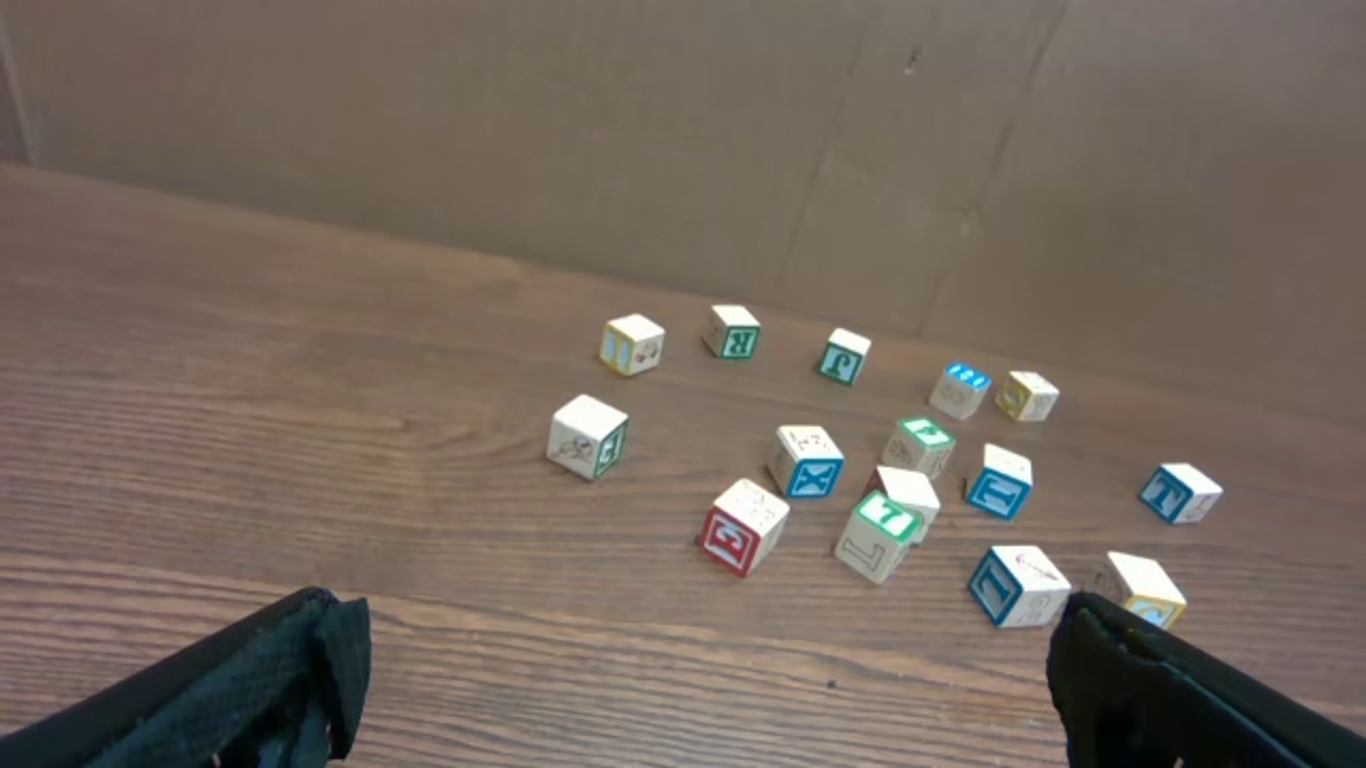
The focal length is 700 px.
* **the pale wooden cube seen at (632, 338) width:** 4.2cm.
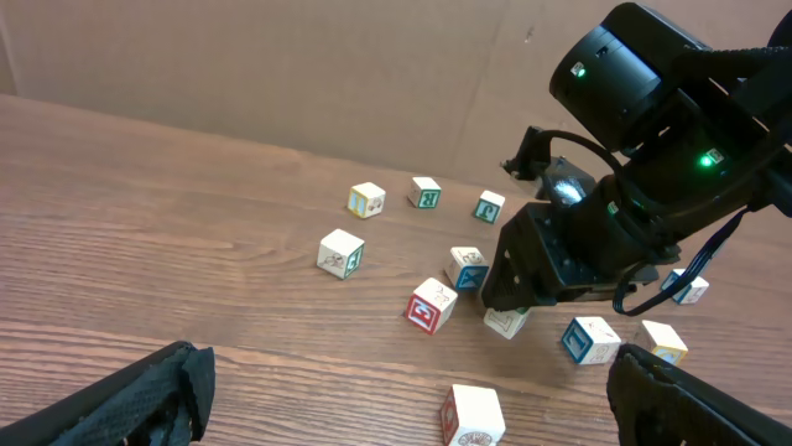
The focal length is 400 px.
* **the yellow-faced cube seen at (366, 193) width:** 4.0cm.
